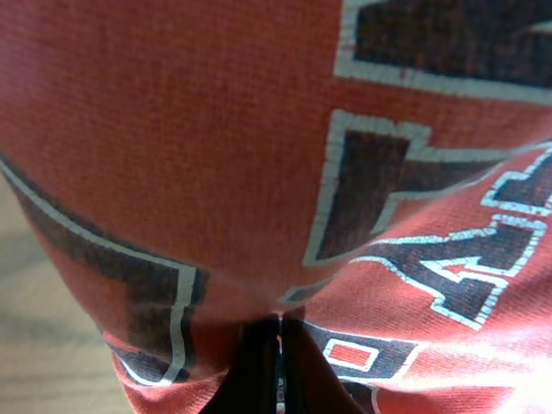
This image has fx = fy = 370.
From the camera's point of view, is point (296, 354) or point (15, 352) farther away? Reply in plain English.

My answer is point (15, 352).

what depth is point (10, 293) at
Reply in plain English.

It's about 11.0 cm away.

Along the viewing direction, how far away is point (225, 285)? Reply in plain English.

It's about 7.9 cm away.

